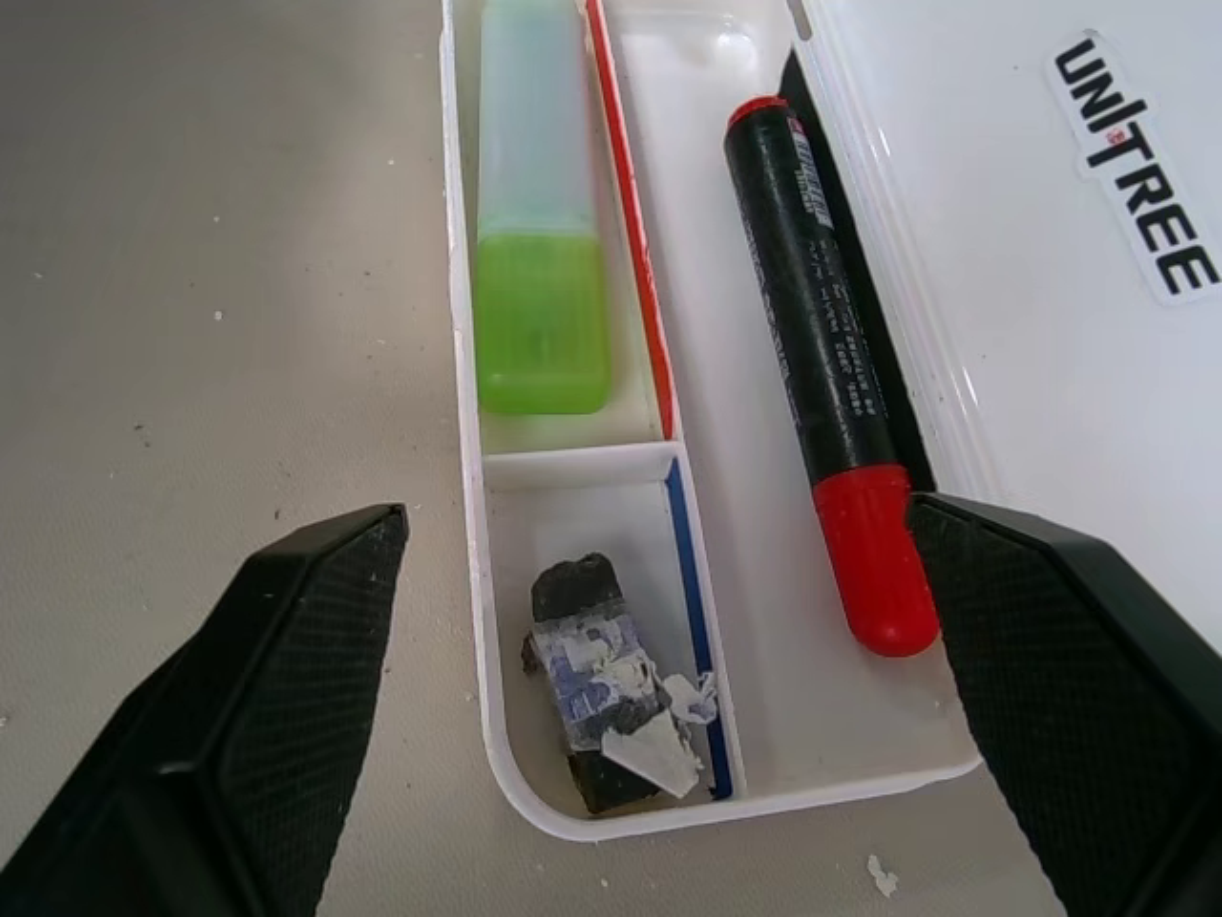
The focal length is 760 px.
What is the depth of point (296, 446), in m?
0.15
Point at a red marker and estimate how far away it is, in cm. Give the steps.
Position in the image: (860, 482)
Endpoints: (787, 388), (870, 367)
Span in the image = √((870 - 787)² + (388 - 367)²) = 86 px
True span ≈ 1.6 cm
Distance from the camera = focal length · true span / span in the image = 760 · 1.6 / 86 = 14.1 cm
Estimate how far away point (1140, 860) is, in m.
0.06
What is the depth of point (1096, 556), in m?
0.07
